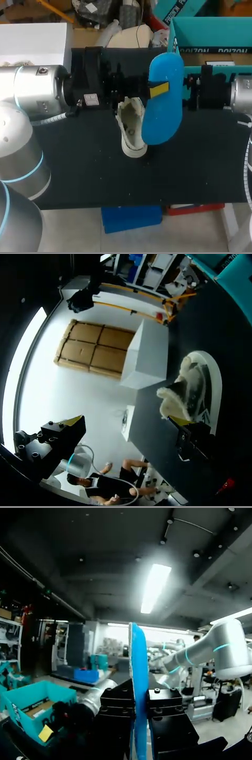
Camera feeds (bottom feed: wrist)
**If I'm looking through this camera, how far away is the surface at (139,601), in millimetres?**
Roughly 4062 millimetres.

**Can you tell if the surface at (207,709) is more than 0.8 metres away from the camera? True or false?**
True.

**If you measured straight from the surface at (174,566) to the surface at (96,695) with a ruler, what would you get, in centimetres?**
Close to 279.4 centimetres.

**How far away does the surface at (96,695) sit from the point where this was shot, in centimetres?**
Estimated at 33.3 centimetres.

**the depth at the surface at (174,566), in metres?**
It's 2.139 metres away.

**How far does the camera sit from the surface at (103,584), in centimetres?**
346.4 centimetres or so.

